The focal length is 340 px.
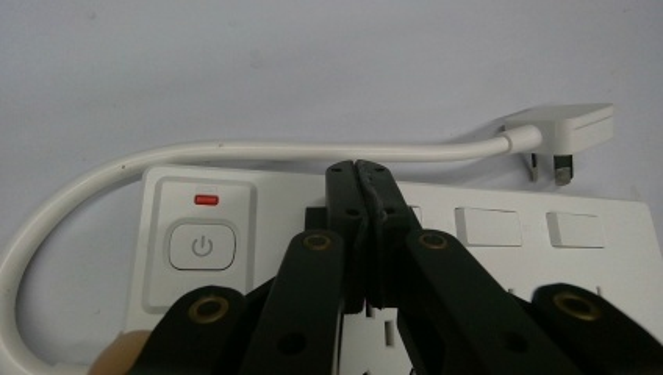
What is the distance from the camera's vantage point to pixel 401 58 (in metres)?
0.17

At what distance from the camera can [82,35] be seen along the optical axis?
0.419 feet

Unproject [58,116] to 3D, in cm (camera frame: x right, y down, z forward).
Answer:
(-9.7, -2.5, 11.9)

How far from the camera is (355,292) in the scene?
8.0 centimetres

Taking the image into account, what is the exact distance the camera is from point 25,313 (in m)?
0.10

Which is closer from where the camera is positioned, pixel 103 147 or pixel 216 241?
pixel 216 241

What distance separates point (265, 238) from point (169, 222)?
0.03 m

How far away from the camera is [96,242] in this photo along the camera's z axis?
113 mm

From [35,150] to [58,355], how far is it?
67 millimetres

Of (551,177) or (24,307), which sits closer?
(24,307)

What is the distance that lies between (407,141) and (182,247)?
106 mm

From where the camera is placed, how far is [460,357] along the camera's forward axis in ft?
0.17

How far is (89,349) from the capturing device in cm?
10.6

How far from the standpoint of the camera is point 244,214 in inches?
4.07

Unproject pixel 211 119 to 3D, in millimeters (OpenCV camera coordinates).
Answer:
(-47, -27, 134)

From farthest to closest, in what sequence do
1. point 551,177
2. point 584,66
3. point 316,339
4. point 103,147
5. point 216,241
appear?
point 584,66 → point 551,177 → point 103,147 → point 216,241 → point 316,339

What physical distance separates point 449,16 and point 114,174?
17.7cm
